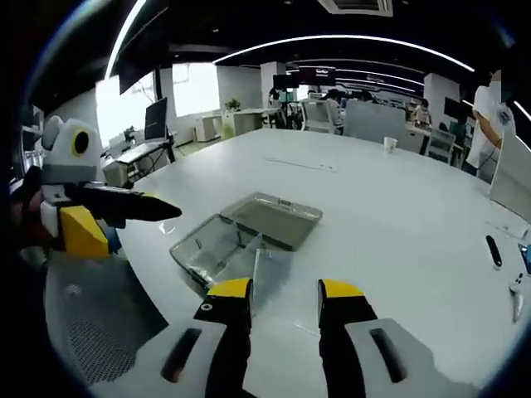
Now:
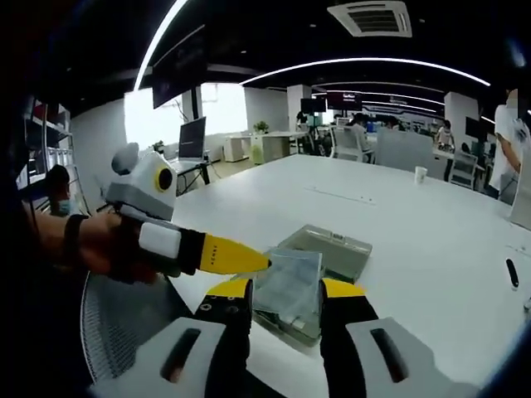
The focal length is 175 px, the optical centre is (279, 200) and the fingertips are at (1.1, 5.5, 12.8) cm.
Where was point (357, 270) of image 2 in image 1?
[300, 237]
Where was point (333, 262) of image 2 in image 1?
[275, 229]
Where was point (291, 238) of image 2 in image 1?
[237, 205]
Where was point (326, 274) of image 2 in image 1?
[264, 241]
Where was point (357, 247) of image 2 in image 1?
[305, 213]
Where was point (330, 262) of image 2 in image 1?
[272, 229]
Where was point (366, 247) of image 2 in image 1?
[315, 213]
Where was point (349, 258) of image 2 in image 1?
[294, 224]
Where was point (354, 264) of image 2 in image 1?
[298, 231]
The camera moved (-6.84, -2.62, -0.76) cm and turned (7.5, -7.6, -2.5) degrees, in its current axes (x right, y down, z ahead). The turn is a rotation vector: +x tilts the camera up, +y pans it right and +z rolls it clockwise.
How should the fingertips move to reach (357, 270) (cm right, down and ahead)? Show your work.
Same point in image 1: (300, 237)
Lens distortion: too large to triangulate
Estimated depth ~ 26.8 cm
Right of the camera ~ 13.6 cm
Down from the camera ~ 12.4 cm
From the fingertips = (right, down, depth) - fingertips = (13.6, 12.4, 26.8) - (1.1, 5.5, 12.8) = (12.5, 6.9, 14.0) cm
Between the fingers? no
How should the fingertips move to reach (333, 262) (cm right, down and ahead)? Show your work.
Same point in image 1: (275, 229)
Lens distortion: too large to triangulate
Estimated depth ~ 30.2 cm
Right of the camera ~ 10.2 cm
Down from the camera ~ 11.7 cm
From the fingertips = (right, down, depth) - fingertips = (10.2, 11.7, 30.2) - (1.1, 5.5, 12.8) = (9.1, 6.2, 17.4) cm
Between the fingers? no
